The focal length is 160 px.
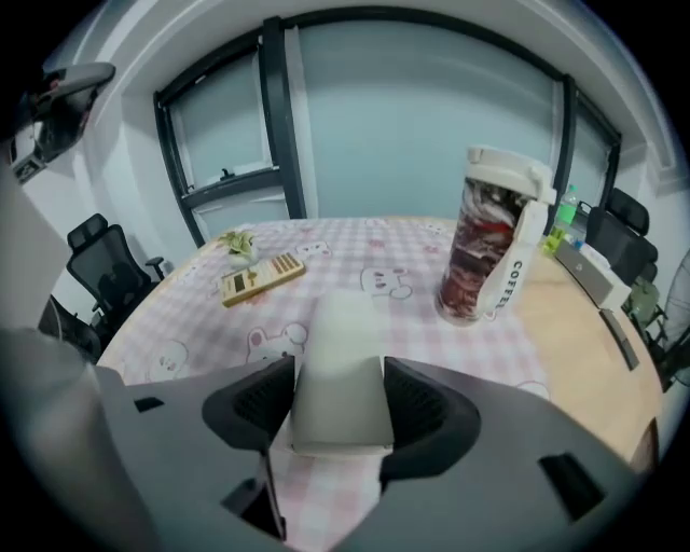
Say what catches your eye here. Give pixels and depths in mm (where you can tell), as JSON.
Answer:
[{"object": "lidded coffee tumbler", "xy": [492, 238], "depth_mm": 101}, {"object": "cup", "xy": [340, 363]}]

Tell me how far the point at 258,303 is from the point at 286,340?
0.089 meters

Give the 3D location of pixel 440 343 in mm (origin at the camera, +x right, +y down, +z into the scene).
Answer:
(110, 76, 166)

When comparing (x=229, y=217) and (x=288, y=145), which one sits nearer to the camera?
(x=288, y=145)

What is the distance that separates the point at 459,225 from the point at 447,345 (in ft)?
0.432

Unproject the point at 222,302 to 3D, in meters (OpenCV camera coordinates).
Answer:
(-0.198, 0.040, 0.225)

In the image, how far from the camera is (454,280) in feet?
0.503

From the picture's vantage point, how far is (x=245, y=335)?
19.3 centimetres

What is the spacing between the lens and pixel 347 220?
48.5cm

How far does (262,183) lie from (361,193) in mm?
557

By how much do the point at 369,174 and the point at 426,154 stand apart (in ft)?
1.036

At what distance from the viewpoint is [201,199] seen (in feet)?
2.785

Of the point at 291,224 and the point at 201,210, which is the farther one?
the point at 201,210

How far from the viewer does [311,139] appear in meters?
0.673

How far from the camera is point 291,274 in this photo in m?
0.274

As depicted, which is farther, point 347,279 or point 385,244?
point 385,244

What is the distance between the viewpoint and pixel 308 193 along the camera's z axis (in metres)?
0.846

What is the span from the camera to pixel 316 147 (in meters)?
0.704
